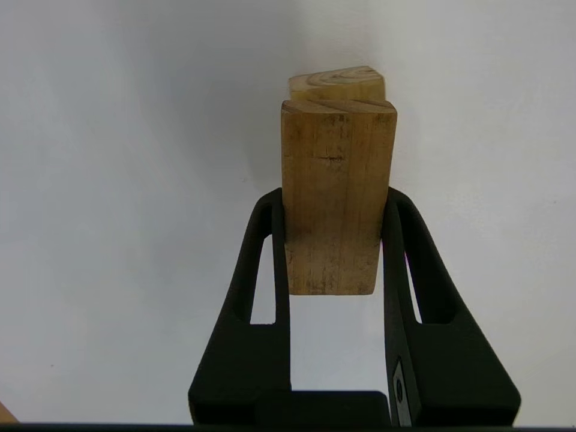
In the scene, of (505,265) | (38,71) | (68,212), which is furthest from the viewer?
(505,265)

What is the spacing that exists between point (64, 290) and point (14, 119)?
99 mm

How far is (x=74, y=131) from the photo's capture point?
19.0 cm

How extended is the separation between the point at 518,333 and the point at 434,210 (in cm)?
12.1

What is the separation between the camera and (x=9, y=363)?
0.797 feet

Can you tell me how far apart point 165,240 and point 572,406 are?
328 mm

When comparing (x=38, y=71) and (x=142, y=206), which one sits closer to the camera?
(x=38, y=71)

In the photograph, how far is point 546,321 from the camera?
0.26m

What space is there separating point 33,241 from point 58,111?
0.07 metres

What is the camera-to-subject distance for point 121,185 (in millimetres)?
202

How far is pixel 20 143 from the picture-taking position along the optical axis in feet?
0.62

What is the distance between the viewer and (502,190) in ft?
0.71

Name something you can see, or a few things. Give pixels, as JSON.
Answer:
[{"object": "rectangular block", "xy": [335, 197]}]

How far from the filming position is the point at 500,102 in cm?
19.6

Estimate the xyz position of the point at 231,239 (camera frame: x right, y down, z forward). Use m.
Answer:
(-0.032, 0.013, 0.219)

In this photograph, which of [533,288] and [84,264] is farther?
[533,288]

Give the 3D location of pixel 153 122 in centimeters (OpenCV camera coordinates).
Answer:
(-6.5, -4.6, 19.0)

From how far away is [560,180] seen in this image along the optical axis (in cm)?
21.6
